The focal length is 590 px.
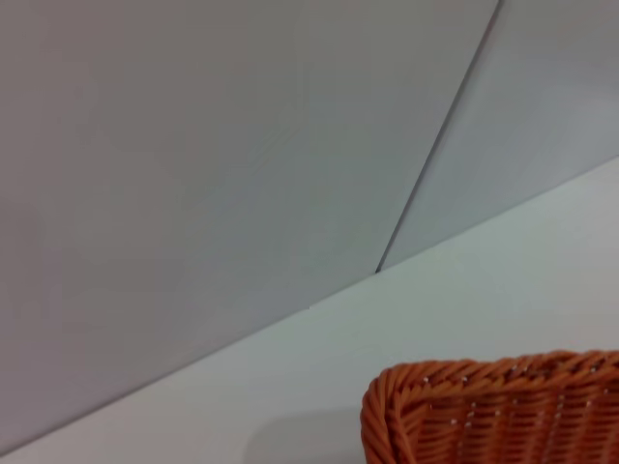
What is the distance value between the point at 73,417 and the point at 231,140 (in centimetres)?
16.7

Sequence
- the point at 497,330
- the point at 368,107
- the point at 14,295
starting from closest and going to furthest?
the point at 14,295
the point at 368,107
the point at 497,330

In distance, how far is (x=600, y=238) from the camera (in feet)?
1.719

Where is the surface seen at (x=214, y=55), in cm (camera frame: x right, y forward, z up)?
(-3.2, 21.1, 6.4)

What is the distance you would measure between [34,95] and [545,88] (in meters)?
0.353

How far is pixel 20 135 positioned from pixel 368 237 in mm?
244

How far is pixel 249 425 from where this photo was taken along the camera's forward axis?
1.062 feet

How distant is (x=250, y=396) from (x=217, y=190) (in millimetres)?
135

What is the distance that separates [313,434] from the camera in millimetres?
329

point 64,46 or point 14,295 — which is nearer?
point 64,46

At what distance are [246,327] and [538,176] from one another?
31.9 cm

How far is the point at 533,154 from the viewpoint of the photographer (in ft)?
1.592

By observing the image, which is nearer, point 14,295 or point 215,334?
point 14,295

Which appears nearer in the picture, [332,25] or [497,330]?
[332,25]

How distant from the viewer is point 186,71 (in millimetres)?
208

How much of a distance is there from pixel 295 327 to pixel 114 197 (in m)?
0.184

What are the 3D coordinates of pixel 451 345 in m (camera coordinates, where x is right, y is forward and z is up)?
(0.098, 0.391, -0.074)

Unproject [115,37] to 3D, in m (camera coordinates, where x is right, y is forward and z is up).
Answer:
(-0.058, 0.183, 0.061)

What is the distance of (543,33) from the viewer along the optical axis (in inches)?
14.31

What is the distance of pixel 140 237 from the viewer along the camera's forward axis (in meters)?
0.247

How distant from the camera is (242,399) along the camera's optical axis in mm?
333

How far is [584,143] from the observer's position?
0.554m

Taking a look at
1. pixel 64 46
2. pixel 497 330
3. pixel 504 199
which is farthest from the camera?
pixel 504 199
